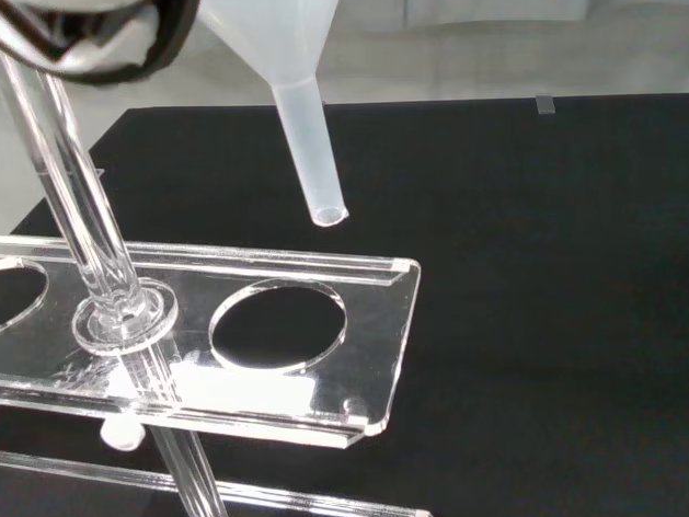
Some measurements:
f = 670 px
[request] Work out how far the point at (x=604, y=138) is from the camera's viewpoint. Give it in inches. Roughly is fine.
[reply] 26 in
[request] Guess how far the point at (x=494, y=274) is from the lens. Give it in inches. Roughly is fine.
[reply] 20 in
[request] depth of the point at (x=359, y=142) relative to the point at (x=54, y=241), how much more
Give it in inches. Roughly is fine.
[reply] 17 in
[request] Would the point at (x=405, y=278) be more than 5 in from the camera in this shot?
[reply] Yes
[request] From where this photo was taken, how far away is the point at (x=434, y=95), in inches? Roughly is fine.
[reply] 34 in
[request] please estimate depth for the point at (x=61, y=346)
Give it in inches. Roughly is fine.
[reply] 9 in
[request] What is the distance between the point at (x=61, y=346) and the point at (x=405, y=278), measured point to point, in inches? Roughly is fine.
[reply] 5 in
